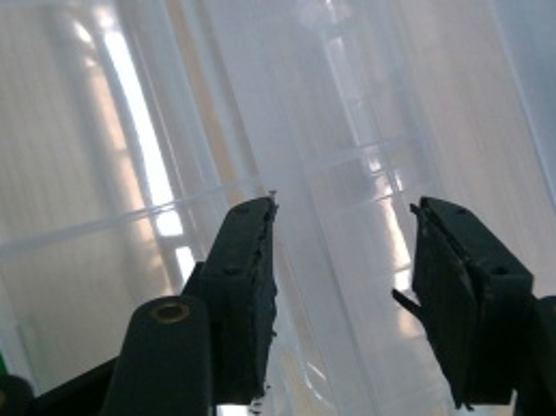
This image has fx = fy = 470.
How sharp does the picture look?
Soft and slightly blurry
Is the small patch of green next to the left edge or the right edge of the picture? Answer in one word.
Left
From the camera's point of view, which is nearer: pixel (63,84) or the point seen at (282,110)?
pixel (63,84)
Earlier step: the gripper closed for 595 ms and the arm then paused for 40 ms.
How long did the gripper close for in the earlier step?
The gripper closed for 595 ms.
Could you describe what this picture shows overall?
Two dark gripper fingers with worn, ragged edges reach in from the bottom of the picture. Beyond them is clear plastic with straight edges and dividing ridges, which looks like one or more transparent containers. Bright reflections shine off the plastic, and a pale surface shows through it.
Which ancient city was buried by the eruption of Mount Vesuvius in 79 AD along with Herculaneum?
Pompeii was buried by that eruption along with Herculaneum.
